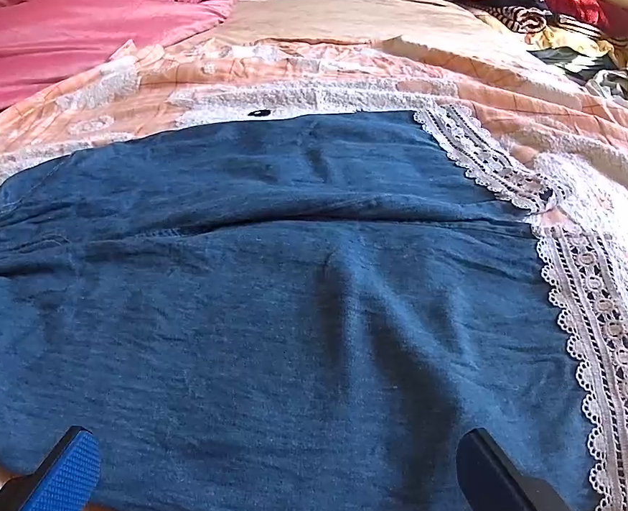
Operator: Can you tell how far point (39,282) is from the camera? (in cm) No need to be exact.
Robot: Estimated at 26 cm.
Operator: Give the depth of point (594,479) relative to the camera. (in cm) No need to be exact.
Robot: The camera is 17 cm from point (594,479).
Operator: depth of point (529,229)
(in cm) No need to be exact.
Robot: I'd say 29 cm.
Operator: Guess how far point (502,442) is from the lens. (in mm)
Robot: 181 mm.
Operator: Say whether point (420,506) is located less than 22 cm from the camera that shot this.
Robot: yes
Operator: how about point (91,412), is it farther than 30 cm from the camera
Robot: no
